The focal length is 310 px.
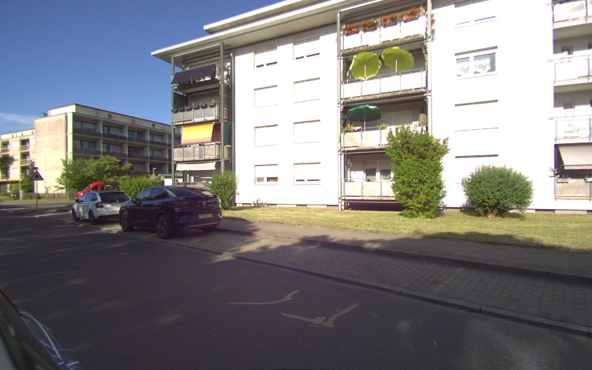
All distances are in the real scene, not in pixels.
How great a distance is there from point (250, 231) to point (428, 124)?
1136cm

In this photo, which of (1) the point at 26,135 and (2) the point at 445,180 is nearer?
(2) the point at 445,180

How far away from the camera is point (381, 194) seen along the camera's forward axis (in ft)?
54.8

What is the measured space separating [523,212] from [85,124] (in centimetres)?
5406

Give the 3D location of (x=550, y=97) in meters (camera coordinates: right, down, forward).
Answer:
(12.62, -4.08, 14.96)

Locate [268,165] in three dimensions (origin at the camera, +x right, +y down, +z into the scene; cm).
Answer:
(-163, -132, 2199)

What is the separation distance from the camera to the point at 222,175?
2200 cm

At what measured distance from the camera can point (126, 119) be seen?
52.8 meters

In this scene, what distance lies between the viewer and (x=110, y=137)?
160 ft

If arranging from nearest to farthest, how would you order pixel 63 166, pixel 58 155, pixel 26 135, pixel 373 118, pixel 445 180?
pixel 445 180 < pixel 373 118 < pixel 63 166 < pixel 58 155 < pixel 26 135

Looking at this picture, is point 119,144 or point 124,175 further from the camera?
point 119,144

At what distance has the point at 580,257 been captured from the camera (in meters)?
5.57

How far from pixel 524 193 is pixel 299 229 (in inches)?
366

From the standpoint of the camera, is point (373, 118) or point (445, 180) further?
point (373, 118)

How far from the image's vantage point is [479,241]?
283 inches

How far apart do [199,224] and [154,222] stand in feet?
4.85

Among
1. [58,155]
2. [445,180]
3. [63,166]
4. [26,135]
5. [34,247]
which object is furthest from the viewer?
[26,135]

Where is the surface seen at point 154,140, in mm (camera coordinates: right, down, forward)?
(-25826, -8016, 57876)

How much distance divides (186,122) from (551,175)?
2402 cm

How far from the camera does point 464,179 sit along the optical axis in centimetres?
1655

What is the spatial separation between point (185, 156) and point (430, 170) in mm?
17449

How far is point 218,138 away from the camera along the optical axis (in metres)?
24.7

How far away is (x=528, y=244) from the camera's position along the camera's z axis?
6586 millimetres
